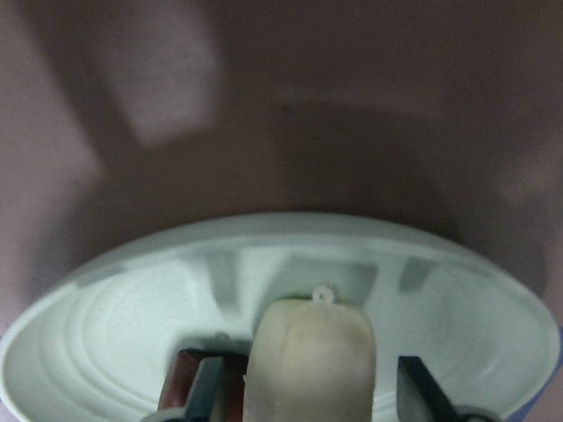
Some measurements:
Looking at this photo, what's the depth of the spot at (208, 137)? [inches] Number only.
4.4
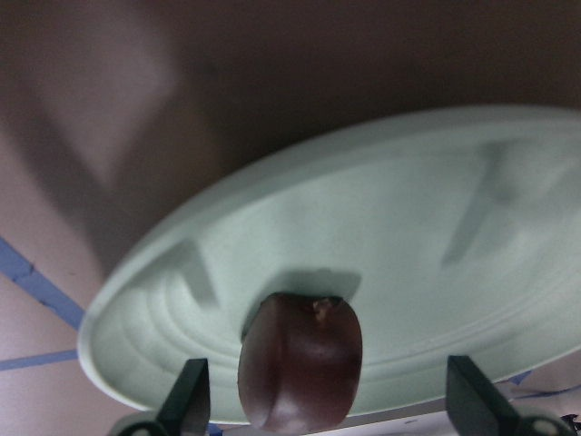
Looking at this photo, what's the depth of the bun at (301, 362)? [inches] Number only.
5.3
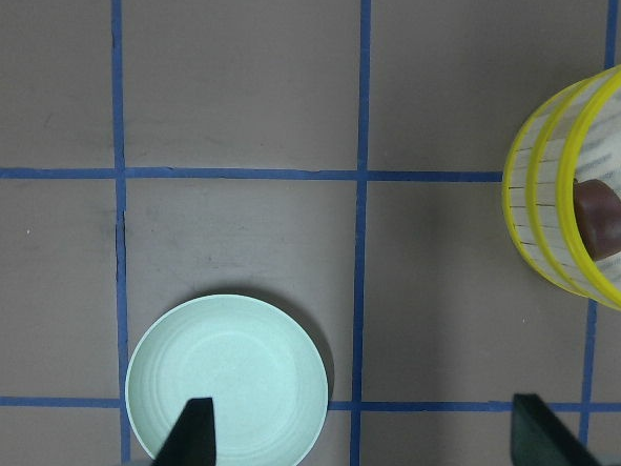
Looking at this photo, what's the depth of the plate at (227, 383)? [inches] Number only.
19.9
